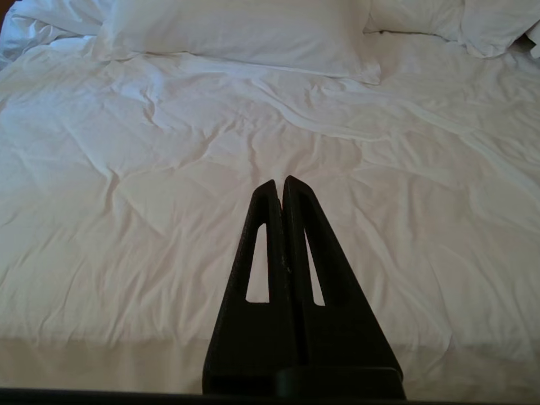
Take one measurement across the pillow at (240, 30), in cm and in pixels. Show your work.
True span ≈ 73.8 cm
Endpoints: (107, 20), (362, 41)
Span in the image = sqrt((362 - 107)^2 + (41 - 20)^2) = 256 px
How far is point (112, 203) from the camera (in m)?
0.597
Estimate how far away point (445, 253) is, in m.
0.499
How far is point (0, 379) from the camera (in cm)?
53.6
